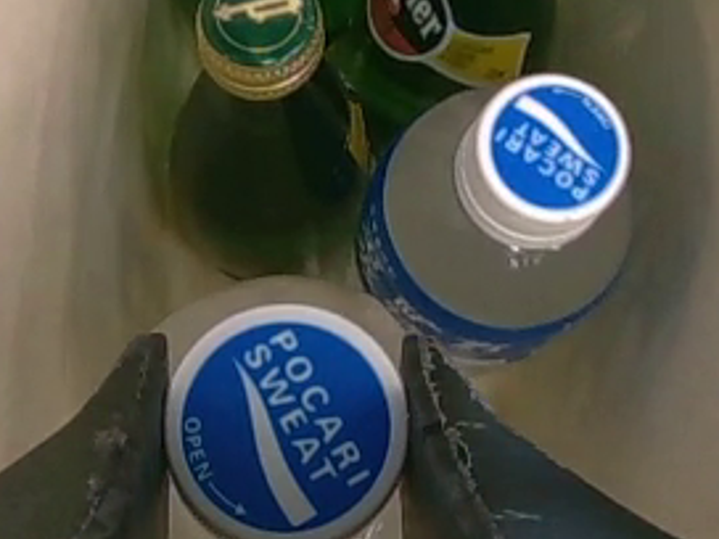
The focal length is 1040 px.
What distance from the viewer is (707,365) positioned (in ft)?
0.78

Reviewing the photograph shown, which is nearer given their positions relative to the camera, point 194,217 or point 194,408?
point 194,408

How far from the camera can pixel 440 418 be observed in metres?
0.11

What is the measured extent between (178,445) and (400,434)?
26 mm

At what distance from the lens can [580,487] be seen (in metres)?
0.09

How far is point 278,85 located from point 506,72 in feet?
0.34

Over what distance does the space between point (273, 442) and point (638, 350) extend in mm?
178

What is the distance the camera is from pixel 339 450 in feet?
0.39

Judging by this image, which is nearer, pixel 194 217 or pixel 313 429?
pixel 313 429

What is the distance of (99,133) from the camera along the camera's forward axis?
24.3 cm

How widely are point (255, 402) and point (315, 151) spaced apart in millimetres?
160

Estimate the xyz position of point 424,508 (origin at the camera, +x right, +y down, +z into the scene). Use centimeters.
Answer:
(0.7, 2.7, 12.0)

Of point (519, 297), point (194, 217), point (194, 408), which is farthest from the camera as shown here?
point (194, 217)

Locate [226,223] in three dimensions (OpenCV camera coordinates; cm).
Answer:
(-4.0, -1.4, 30.5)

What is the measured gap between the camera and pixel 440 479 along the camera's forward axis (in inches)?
4.07

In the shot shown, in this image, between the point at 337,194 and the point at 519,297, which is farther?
the point at 337,194

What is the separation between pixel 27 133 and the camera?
186mm

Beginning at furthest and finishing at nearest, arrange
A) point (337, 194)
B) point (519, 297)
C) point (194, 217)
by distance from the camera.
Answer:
point (194, 217) > point (337, 194) > point (519, 297)

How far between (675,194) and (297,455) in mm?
178

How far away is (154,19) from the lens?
1.060 feet

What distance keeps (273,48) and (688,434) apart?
0.13 metres

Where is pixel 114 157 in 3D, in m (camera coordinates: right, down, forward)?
(-0.064, -0.029, 0.267)

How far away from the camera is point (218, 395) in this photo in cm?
12.0
